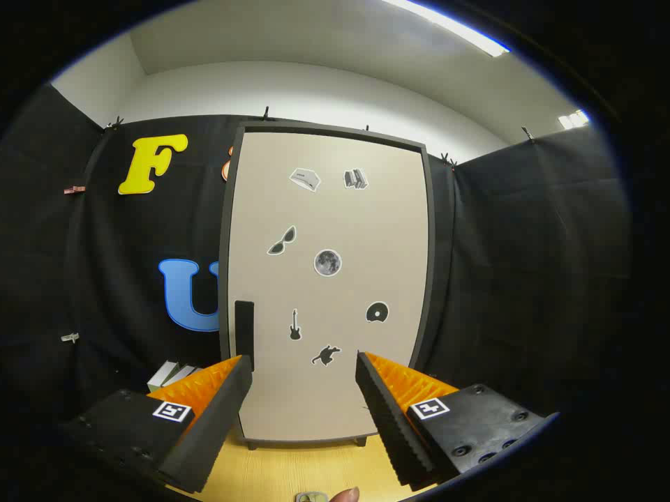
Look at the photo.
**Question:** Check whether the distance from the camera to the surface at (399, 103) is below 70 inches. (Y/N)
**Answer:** Y

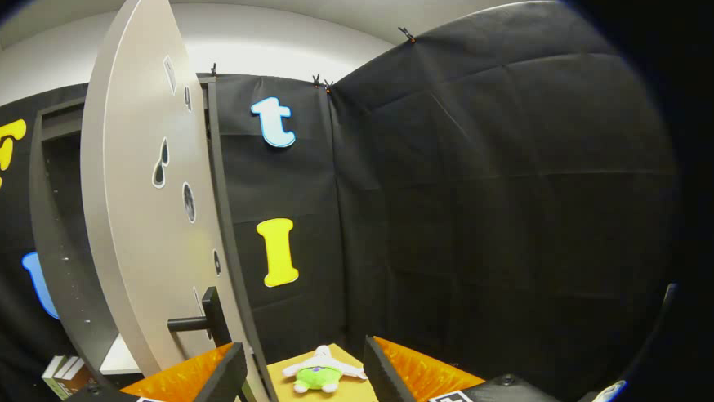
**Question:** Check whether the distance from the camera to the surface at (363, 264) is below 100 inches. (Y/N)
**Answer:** Y

